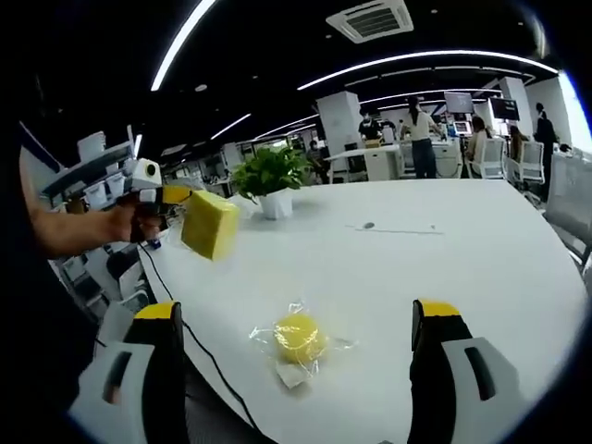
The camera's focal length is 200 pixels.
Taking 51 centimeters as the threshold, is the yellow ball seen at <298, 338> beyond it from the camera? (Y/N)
N.
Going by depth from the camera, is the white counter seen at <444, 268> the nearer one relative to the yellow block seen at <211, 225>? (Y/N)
N.
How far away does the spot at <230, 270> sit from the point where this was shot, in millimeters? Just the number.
570
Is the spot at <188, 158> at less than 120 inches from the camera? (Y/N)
N.
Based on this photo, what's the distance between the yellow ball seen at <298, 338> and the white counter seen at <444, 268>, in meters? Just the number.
0.337
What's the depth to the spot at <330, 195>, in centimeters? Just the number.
113.6
